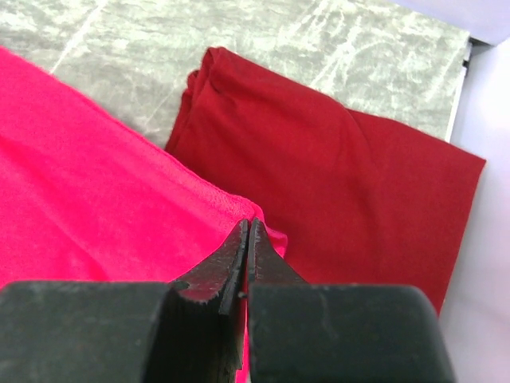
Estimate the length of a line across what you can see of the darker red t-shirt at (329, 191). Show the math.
Physical span ≈ 27.0 cm
Edge pixels: (174, 126), (459, 246)
Span in pixels = √((459 - 174)² + (246 - 126)²) = 309 px
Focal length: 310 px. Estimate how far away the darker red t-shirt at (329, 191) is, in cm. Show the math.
Depth = focal length · physical span / span in pixels = 310 · 27.0 / 309 = 27.1 cm
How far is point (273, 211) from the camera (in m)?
0.264
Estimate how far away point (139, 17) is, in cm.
28.5
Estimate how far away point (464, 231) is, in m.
0.275
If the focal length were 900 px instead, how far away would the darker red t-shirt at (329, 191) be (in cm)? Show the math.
Depth = focal length · physical span / span in pixels = 900 · 27.0 / 309 = 78.6 cm
